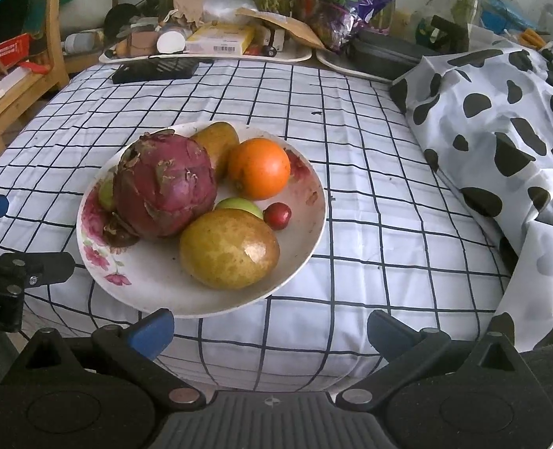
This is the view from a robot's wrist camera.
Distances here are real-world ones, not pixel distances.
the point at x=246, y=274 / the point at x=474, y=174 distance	0.286 meters
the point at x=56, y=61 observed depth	0.626 meters
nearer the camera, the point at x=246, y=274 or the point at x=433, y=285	The point at x=246, y=274
